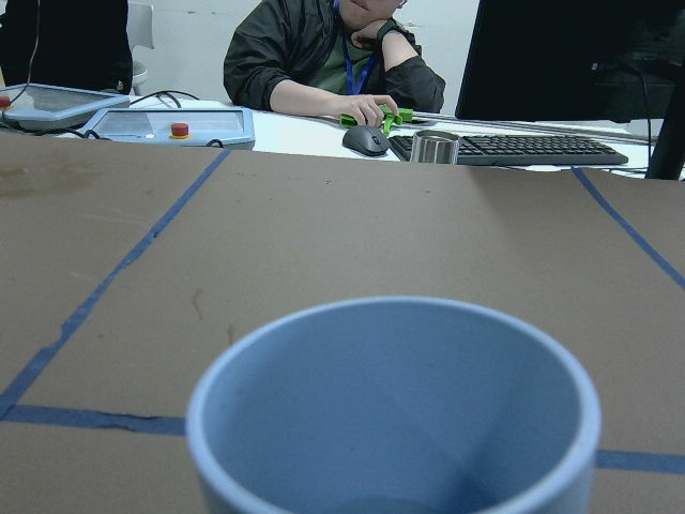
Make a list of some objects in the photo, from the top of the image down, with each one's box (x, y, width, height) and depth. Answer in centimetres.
black computer monitor: [455, 0, 230, 179]; 60.8 cm
white chair: [126, 1, 28, 94]; 166.7 cm
light blue control box: [0, 84, 130, 47]; 95.8 cm
light blue control box: [81, 106, 174, 43]; 92.2 cm
black computer mouse: [342, 125, 48, 31]; 92.6 cm
metal cup: [410, 130, 49, 34]; 60.2 cm
black keyboard: [389, 135, 239, 31]; 93.2 cm

